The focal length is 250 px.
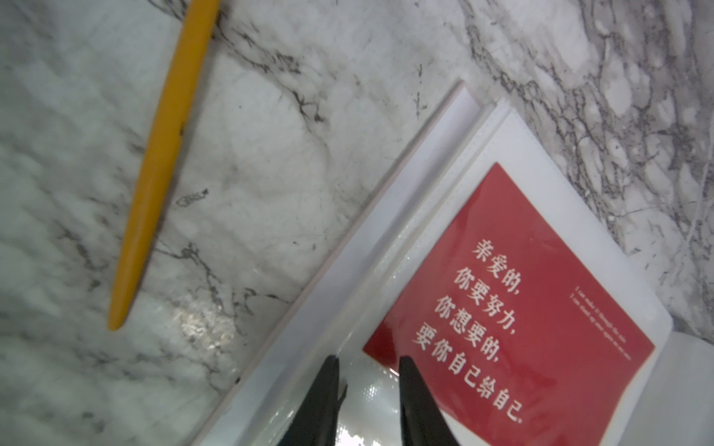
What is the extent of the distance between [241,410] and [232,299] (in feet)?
0.122

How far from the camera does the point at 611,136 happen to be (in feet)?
0.456

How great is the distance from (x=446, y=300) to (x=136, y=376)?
0.113m

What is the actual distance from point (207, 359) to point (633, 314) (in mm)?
204

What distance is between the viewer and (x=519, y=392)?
11.4cm

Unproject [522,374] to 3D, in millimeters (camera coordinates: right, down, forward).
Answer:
(72, 63, 114)

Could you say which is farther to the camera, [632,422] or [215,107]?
[632,422]

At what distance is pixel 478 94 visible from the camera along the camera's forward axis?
4.51 inches

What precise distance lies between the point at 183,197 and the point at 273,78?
0.165 feet

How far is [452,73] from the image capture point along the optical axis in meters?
0.110

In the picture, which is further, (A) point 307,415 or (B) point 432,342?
(B) point 432,342

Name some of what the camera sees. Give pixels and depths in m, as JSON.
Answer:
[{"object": "sleeved red card", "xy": [521, 308], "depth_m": 0.113}]

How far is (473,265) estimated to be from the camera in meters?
0.106

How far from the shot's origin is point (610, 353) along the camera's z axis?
0.423ft

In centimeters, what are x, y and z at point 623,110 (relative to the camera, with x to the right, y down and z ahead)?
(14.6, -6.2, 14.1)

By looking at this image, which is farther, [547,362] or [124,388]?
[547,362]

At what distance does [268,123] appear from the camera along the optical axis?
0.091 meters

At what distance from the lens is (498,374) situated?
111mm
